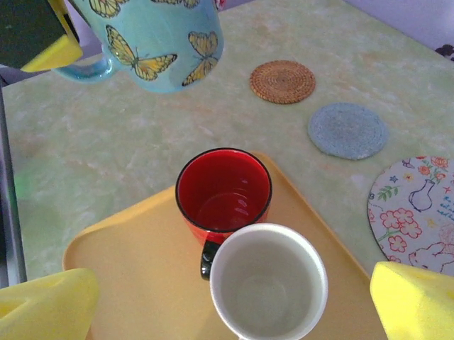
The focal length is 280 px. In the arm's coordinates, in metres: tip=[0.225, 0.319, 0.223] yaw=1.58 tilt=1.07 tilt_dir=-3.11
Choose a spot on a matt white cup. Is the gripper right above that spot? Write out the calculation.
Matt white cup: at (268, 282)
Spot straight below the gripper: (242, 323)
Gap right in the picture ~ 0.026 m
Gap up in the picture ~ 0.046 m
Picture right, in the arm's axes = (cos(yaw), sin(yaw)) = (cos(1.58), sin(1.58)) = (-0.009, 1.000)
Picture up, in the arm's axes = (-sin(yaw), cos(yaw)) = (-1.000, -0.009)
Move = gap right * picture right + gap up * picture up = 0.026 * (-0.009, 1.000) + 0.046 * (-1.000, -0.009) = (-0.046, 0.026) m
Goal = tip + move = (0.225, 0.319) + (-0.046, 0.026) = (0.179, 0.345) m
Length of the move = sqrt((-0.046)**2 + 0.026**2) = 0.053 m
Lined up (within 0.02 m)? 0.053 >= 0.02, so no
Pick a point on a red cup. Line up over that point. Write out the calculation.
Red cup: at (223, 190)
Spot straight below the gripper: (242, 323)
Gap right in the picture ~ -0.018 m
Gap up in the picture ~ 0.149 m
Picture right, in the arm's axes = (cos(yaw), sin(yaw)) = (cos(1.58), sin(1.58)) = (-0.009, 1.000)
Picture up, in the arm's axes = (-sin(yaw), cos(yaw)) = (-1.000, -0.009)
Move = gap right * picture right + gap up * picture up = -0.018 * (-0.009, 1.000) + 0.149 * (-1.000, -0.009) = (-0.149, -0.019) m
Goal = tip + move = (0.225, 0.319) + (-0.149, -0.019) = (0.076, 0.300) m
Length of the move = sqrt((-0.149)**2 + (-0.019)**2) = 0.150 m
Lined up before the move (within 0.02 m)? 0.150 >= 0.02, so no
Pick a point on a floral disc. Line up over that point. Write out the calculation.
Floral disc: at (415, 213)
Spot straight below the gripper: (242, 323)
Gap right in the picture ~ 0.204 m
Gap up in the picture ~ 0.118 m
Picture right, in the arm's axes = (cos(yaw), sin(yaw)) = (cos(1.58), sin(1.58)) = (-0.009, 1.000)
Picture up, in the arm's axes = (-sin(yaw), cos(yaw)) = (-1.000, -0.009)
Move = gap right * picture right + gap up * picture up = 0.204 * (-0.009, 1.000) + 0.118 * (-1.000, -0.009) = (-0.120, 0.203) m
Goal = tip + move = (0.225, 0.319) + (-0.120, 0.203) = (0.105, 0.522) m
Length of the move = sqrt((-0.120)**2 + 0.203**2) = 0.236 m
Lined up before the move (within 0.02 m)? 0.236 >= 0.02, so no
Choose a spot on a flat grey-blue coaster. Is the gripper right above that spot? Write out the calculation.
Flat grey-blue coaster: at (347, 129)
Spot straight below the gripper: (242, 323)
Gap right in the picture ~ 0.159 m
Gap up in the picture ~ 0.250 m
Picture right, in the arm's axes = (cos(yaw), sin(yaw)) = (cos(1.58), sin(1.58)) = (-0.009, 1.000)
Picture up, in the arm's axes = (-sin(yaw), cos(yaw)) = (-1.000, -0.009)
Move = gap right * picture right + gap up * picture up = 0.159 * (-0.009, 1.000) + 0.250 * (-1.000, -0.009) = (-0.251, 0.157) m
Goal = tip + move = (0.225, 0.319) + (-0.251, 0.157) = (-0.026, 0.476) m
Length of the move = sqrt((-0.251)**2 + 0.157**2) = 0.296 m
Lined up (within 0.02 m)? 0.296 >= 0.02, so no
